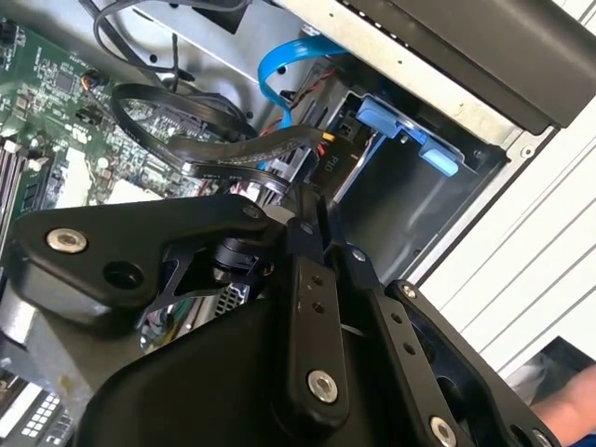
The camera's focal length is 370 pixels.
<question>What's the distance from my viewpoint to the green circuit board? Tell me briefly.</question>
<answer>In camera coordinates, the green circuit board has a depth of 11.7 in.</answer>
